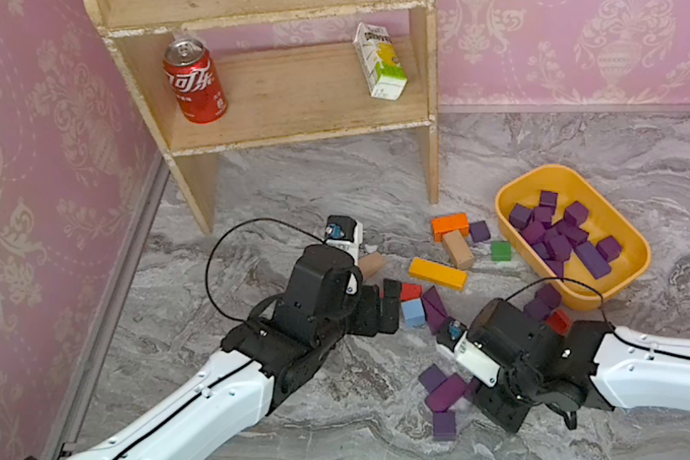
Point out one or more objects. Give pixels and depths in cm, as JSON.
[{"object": "tan wood brick upright", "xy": [456, 244], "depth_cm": 101.1}, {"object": "red cola can on shelf", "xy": [199, 90], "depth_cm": 85.8}, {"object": "green white juice carton", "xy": [383, 70], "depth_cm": 91.2}, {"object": "wooden two-tier shelf", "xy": [283, 94], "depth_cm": 96.0}]
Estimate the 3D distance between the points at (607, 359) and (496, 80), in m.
0.716
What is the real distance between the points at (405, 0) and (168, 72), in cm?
34.2
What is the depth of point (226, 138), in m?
0.903
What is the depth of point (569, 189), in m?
1.053
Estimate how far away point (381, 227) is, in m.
1.059
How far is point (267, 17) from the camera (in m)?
0.742
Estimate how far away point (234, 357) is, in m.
0.584
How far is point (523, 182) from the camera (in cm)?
104.4
